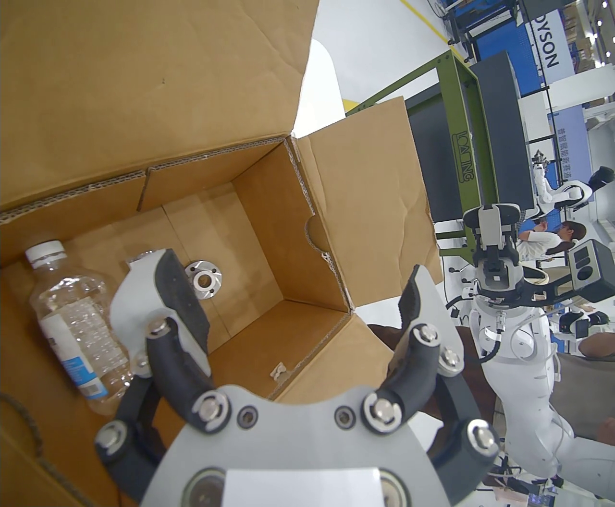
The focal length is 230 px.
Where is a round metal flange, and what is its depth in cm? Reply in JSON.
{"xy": [203, 275], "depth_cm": 31.3}
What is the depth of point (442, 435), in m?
0.07
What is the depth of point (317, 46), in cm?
52.2
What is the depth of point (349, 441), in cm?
5.4
